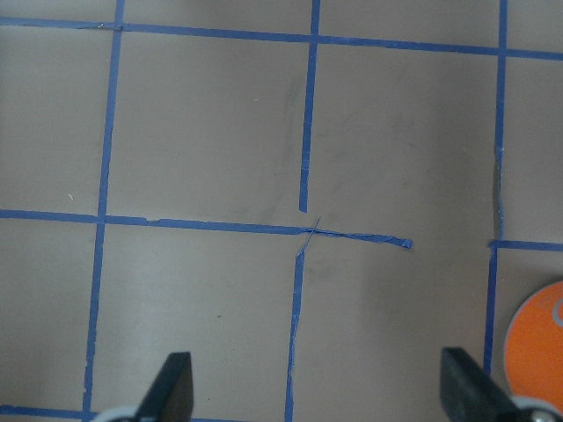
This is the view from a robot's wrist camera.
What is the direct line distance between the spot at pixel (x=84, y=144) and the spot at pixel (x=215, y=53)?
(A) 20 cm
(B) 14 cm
(A)
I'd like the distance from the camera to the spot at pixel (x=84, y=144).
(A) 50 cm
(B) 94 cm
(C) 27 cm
(A)
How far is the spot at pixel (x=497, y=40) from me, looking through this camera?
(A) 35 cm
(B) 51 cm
(B)
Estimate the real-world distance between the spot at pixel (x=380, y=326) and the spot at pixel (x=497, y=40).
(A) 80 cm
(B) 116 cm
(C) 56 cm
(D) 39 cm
(D)
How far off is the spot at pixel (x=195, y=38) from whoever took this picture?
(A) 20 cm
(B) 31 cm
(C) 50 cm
(C)
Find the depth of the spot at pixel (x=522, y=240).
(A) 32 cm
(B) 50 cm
(B)
